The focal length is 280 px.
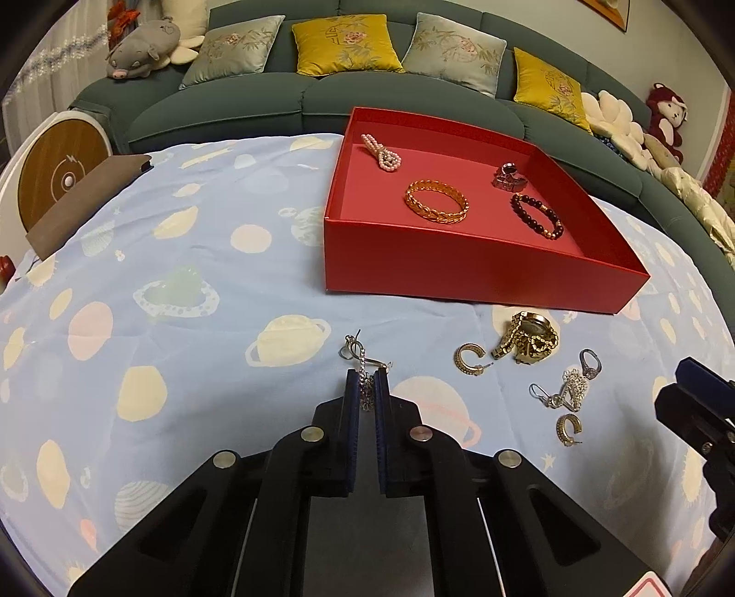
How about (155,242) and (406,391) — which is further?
(155,242)

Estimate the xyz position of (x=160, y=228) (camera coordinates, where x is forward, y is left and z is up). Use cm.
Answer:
(18.9, 17.8, 6.9)

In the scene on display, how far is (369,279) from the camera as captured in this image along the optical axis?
15.2 cm

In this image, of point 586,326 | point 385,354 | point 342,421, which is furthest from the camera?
point 586,326

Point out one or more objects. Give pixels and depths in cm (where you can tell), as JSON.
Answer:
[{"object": "dark bead bracelet", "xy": [538, 216]}, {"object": "silver chain earring", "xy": [363, 368]}, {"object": "red box", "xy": [483, 271], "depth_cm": 14.4}, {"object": "brown case", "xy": [87, 202]}, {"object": "gold bangle", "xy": [437, 202]}, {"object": "gold watch", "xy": [528, 342], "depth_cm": 14.5}]

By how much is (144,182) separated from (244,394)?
1.039 ft

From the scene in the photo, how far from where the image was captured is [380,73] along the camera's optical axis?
773 mm

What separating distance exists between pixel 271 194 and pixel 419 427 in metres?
0.217

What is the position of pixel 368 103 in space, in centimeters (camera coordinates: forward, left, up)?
(66.5, 0.1, 59.0)

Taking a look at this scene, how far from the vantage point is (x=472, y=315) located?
16.4 cm

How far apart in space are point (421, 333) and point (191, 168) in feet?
1.022

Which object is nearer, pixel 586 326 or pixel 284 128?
pixel 586 326

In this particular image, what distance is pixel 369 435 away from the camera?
11.8 centimetres

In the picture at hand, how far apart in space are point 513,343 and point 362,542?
0.126 m

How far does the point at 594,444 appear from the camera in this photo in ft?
0.375

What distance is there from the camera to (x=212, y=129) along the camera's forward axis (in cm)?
66.8

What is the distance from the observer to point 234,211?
0.204 meters

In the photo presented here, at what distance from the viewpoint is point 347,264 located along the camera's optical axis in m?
0.142
